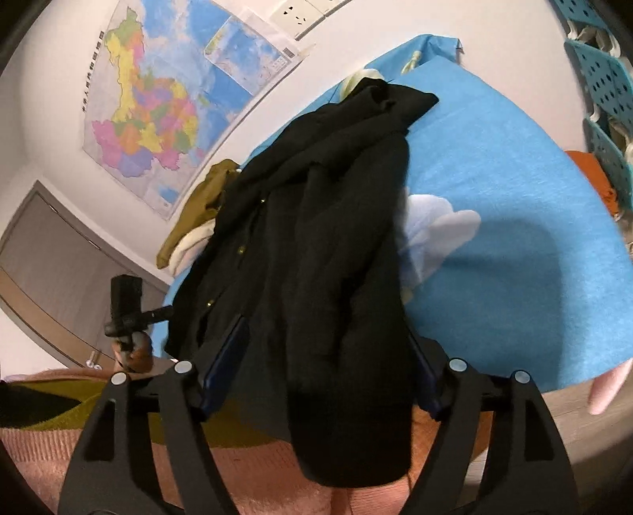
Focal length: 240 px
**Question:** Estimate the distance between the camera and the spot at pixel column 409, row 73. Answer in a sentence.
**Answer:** The camera sees the spot at pixel column 409, row 73 at a depth of 32.0 cm.

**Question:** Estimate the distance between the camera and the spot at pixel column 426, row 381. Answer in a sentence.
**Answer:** The camera sees the spot at pixel column 426, row 381 at a depth of 7.0 cm.

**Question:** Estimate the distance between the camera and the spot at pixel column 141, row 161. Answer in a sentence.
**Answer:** The camera sees the spot at pixel column 141, row 161 at a depth of 69.2 cm.

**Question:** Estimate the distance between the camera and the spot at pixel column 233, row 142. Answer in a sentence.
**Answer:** The camera sees the spot at pixel column 233, row 142 at a depth of 62.4 cm.

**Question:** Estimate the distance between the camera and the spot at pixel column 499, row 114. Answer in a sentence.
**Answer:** The camera sees the spot at pixel column 499, row 114 at a depth of 13.7 cm.

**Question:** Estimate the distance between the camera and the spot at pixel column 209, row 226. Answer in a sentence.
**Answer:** The camera sees the spot at pixel column 209, row 226 at a depth of 55.3 cm.

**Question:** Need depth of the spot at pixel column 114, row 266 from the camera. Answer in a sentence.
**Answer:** The distance between the camera and the spot at pixel column 114, row 266 comes out to 123.3 cm.

